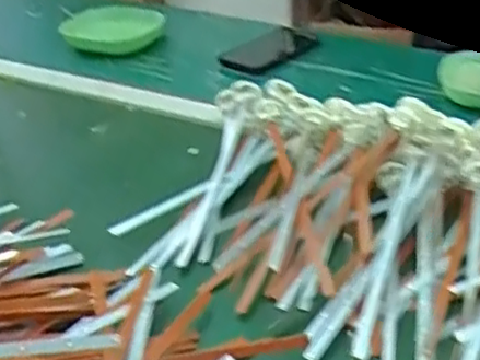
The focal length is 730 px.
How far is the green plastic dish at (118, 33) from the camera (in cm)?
118.5
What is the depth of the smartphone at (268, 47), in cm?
114.6
